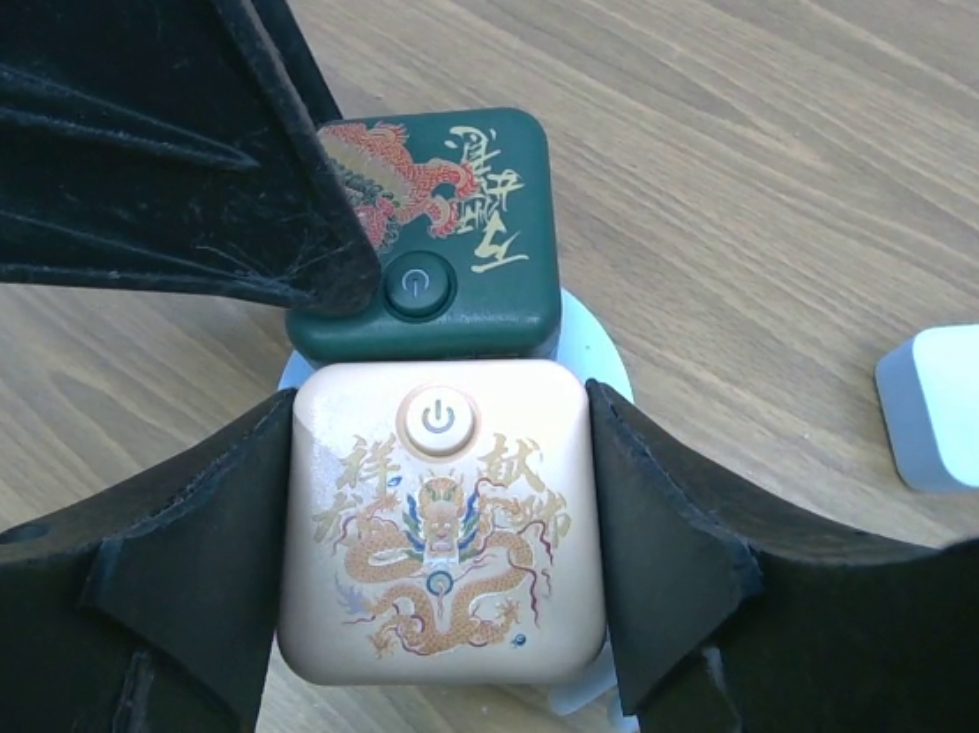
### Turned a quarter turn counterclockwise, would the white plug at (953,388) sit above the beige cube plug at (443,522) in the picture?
yes

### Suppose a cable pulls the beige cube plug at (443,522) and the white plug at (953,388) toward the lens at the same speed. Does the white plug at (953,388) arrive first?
no

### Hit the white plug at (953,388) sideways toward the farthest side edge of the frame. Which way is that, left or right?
left

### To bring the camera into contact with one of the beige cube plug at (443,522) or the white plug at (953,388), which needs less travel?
the beige cube plug

